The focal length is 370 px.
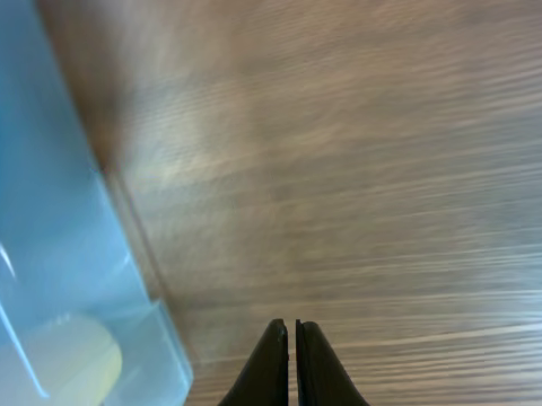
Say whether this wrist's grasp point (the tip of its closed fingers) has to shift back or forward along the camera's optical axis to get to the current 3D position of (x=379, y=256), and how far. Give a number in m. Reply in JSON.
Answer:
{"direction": "forward", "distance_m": 0.110}

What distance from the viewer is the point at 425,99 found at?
7.10 inches

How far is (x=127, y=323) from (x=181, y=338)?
37 millimetres

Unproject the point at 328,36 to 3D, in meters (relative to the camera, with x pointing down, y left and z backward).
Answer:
(-0.085, -0.029, -0.184)

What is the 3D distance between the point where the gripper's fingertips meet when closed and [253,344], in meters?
0.155

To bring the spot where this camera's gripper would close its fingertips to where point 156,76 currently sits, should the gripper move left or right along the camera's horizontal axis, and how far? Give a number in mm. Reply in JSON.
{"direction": "left", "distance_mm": 71}

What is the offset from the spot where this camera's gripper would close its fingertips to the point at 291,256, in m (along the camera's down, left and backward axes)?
(-0.003, -0.005, -0.122)

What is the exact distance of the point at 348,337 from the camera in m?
0.222

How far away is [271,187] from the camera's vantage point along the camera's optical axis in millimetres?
210

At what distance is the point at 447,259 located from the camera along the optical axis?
0.197 metres

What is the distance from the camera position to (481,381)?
0.209 meters

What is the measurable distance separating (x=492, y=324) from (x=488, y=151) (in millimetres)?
100

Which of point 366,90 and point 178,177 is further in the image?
point 178,177

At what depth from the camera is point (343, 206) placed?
0.203 meters

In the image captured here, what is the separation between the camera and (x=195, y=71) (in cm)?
20.4

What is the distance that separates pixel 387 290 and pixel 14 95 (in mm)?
250

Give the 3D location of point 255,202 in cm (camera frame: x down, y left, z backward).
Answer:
(0.0, 0.8, -21.4)

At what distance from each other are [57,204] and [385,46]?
0.708 ft

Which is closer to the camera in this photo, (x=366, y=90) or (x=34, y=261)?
(x=366, y=90)

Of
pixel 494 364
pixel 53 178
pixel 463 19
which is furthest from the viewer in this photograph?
pixel 53 178

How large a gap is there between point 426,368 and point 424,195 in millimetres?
108

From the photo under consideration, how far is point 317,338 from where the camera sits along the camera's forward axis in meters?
0.079

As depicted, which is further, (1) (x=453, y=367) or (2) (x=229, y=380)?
(2) (x=229, y=380)

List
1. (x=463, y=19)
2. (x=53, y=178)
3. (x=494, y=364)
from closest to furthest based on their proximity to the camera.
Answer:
(x=463, y=19) → (x=494, y=364) → (x=53, y=178)

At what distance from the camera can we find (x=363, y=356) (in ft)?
0.731

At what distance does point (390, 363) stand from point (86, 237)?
207mm

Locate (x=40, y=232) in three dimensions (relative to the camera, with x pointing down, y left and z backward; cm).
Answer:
(1.9, 14.9, -24.8)
